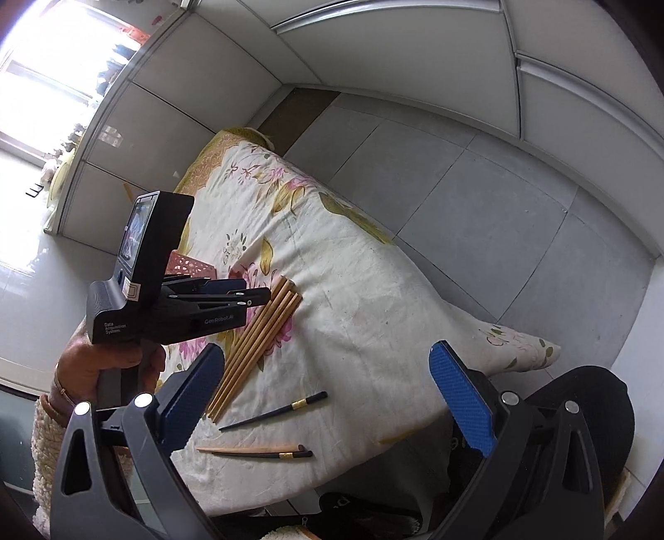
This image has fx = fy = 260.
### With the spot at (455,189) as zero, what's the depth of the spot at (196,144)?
~46.1 centimetres

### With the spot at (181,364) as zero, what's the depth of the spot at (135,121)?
~32.5 centimetres

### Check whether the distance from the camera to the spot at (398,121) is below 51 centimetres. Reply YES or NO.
NO

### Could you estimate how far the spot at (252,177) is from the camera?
~40.5 centimetres

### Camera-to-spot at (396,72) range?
~46.4 centimetres

